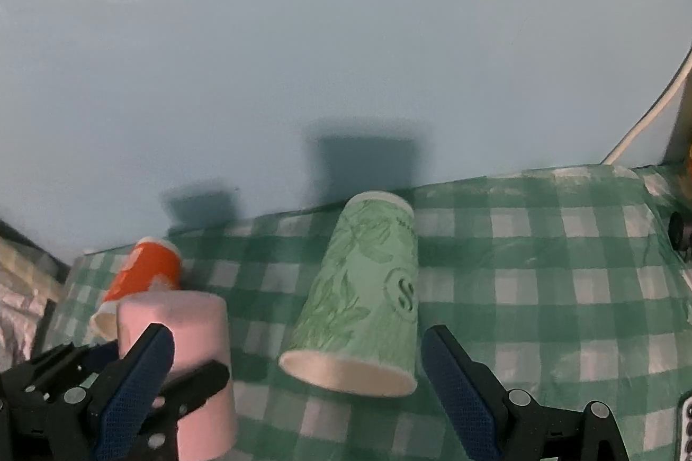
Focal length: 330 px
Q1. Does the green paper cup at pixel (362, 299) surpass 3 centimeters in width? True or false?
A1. true

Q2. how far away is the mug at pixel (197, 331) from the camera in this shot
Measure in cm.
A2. 16.4 centimeters

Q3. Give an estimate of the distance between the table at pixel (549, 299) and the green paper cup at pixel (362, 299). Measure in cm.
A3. 15.1 centimeters

